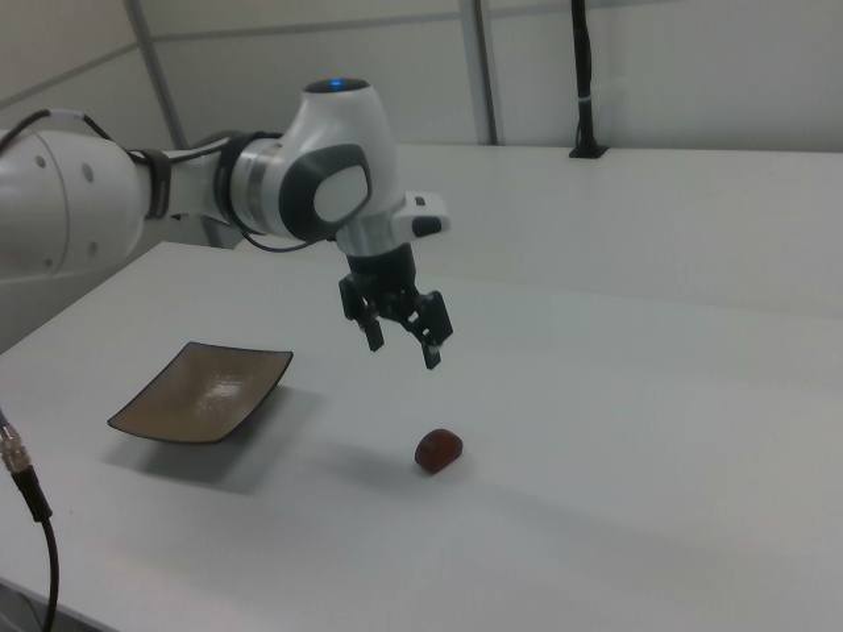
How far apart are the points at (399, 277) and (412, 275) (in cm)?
2.3
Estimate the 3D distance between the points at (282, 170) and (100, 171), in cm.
19.3
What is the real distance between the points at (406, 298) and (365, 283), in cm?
5.0
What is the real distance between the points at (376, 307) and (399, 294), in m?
0.048
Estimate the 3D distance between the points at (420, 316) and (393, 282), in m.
0.065
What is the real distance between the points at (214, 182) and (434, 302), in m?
0.271
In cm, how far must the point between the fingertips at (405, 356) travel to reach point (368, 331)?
5.6
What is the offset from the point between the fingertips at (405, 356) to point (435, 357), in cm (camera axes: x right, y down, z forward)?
3.7, -0.1, -4.7
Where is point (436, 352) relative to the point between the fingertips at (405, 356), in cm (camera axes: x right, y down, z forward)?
3.8, -0.7, -4.7
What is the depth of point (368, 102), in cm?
79.3
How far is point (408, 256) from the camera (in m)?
0.901
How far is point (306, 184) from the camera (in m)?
0.744
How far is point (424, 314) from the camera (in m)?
0.903
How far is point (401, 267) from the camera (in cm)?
89.3
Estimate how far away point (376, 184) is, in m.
0.828
